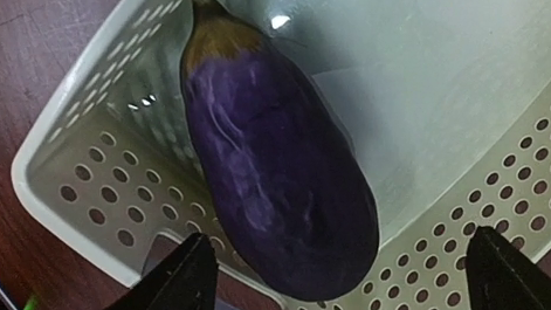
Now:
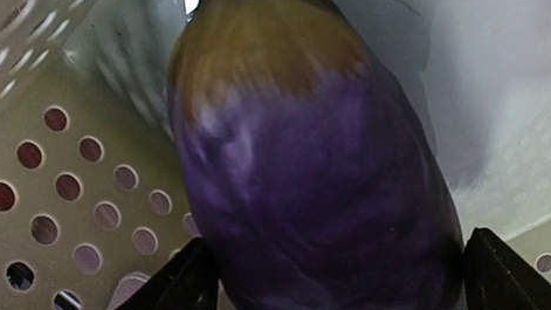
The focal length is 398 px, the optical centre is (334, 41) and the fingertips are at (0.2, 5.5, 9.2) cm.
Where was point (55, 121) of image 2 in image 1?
[107, 140]
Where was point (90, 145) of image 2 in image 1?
[129, 156]
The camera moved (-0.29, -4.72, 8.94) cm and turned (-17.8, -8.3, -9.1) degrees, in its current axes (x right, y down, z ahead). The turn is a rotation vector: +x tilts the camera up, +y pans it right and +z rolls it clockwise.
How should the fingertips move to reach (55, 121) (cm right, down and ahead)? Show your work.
In image 1: (107, 140)
Lens distortion: large, but it mostly cancels out here
With the camera's turn undone = (107, 140) rotated by (17.8, 8.3, 9.1) degrees = (179, -17)
Shift in y = -17 − 121 = -138 px
Pixels from centre = -17 − 41 = -58 px
Depth = (focal length × move down − pixels from centre × move ahead) / shift = (398 × (-4.72) − (-58) × 8.94) / (-138) = (-1878.56 − (-518.52)) / (-138) = -1360.04 / (-138) = 9.9 cm
Right of the camera ≈ -8.5 cm
Down from the camera ≈ 2.4 cm
Offset = (right, down, depth) − fingertips = (-8.5, 2.4, 9.9) − (0.2, 5.5, 9.2) = (-8.7, -3.1, 0.7) cm
Would closing now pinch that exact spot? no
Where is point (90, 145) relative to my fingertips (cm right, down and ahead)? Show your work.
In image 1: (129, 156)
Lens distortion: large, but it mostly cancels out here
With the camera's turn undone = (129, 156) rotated by (17.8, 8.3, 9.1) degrees = (197, 0)
Shift in y = 0 − 145 = -145 px
Pixels from centre = 0 − 41 = -41 px
Depth = (focal length × move down − pixels from centre × move ahead) / shift = (398 × (-4.72) − (-41) × 8.94) / (-145) = (-1878.56 − (-366.54)) / (-145) = -1512.02 / (-145) = 10.4 cm
Right of the camera ≈ -7.5 cm
Down from the camera ≈ 3.2 cm
Offset = (right, down, depth) − fingertips = (-7.5, 3.2, 10.4) − (0.2, 5.5, 9.2) = (-7.7, -2.3, 1.2) cm
Would closing now pinch that exact spot? no
